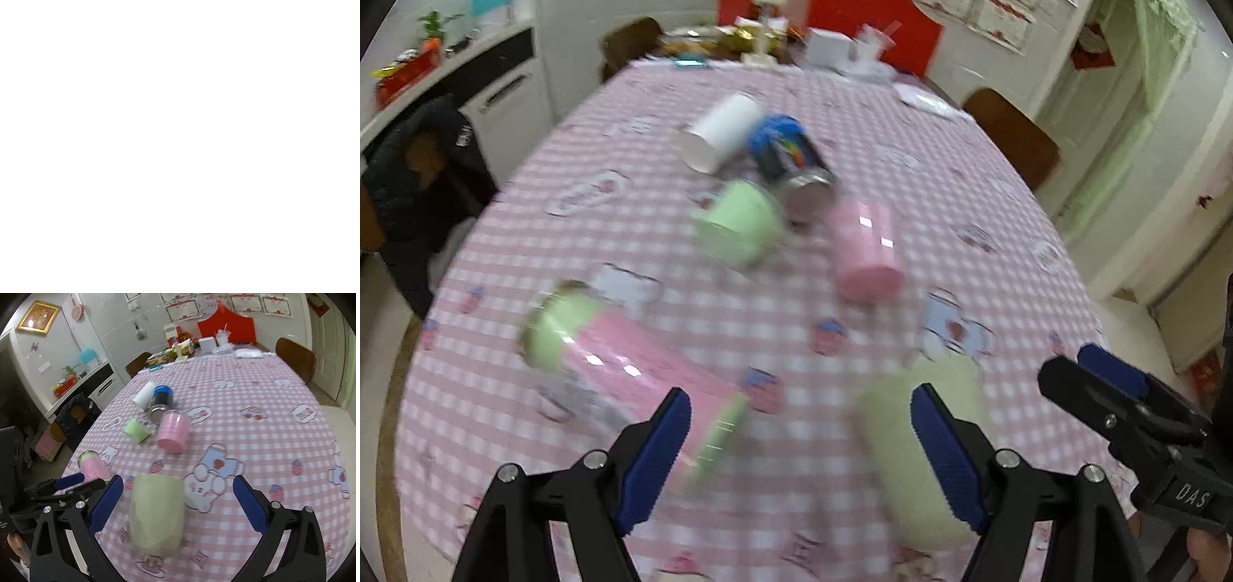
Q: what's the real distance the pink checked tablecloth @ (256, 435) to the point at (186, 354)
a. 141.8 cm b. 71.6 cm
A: b
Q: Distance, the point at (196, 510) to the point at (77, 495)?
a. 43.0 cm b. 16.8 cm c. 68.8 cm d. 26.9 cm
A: b
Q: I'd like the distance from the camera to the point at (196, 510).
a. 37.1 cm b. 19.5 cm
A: b
